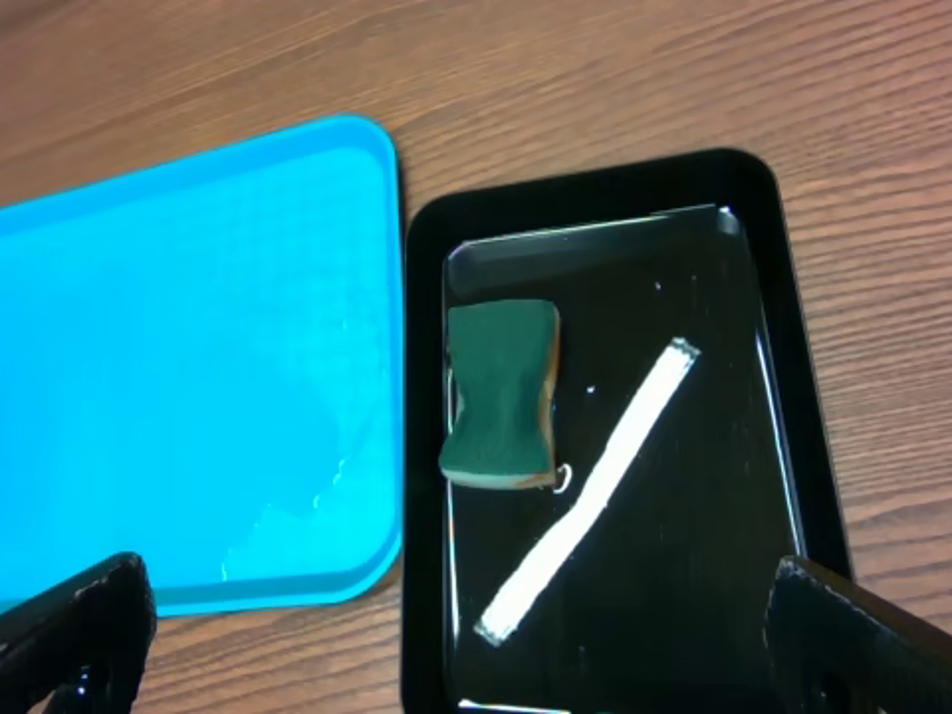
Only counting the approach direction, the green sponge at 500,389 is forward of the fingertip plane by 8.4 in.
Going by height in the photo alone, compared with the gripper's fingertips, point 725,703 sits lower.
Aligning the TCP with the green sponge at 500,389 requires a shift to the right.
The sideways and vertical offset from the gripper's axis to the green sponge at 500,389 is 0.8 in right and 3.1 in down.
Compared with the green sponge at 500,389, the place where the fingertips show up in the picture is lower.
